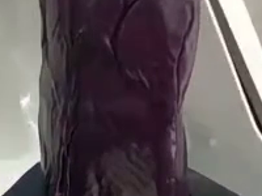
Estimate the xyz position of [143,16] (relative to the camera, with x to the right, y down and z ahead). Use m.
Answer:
(0.002, -0.013, 0.072)

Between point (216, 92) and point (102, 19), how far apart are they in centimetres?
13.0

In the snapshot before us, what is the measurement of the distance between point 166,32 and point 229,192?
0.037 meters

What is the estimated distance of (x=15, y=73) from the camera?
0.188 meters

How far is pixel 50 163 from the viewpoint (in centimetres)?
8.3

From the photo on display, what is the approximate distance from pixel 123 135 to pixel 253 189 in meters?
0.151

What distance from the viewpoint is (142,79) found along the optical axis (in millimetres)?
74

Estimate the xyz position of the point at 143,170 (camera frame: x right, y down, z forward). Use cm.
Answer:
(0.2, 1.3, 7.8)

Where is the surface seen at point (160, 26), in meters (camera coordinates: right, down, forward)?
(0.005, -0.012, 0.073)

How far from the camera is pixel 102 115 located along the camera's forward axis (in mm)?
75

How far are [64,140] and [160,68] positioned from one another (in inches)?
0.84

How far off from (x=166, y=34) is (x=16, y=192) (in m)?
0.042

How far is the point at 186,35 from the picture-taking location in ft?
0.245

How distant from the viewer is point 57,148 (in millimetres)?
79

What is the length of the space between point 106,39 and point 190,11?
1.5 centimetres

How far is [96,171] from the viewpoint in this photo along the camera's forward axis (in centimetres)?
7.7

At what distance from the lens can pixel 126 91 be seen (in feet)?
0.245

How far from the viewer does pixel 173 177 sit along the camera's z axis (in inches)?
3.16
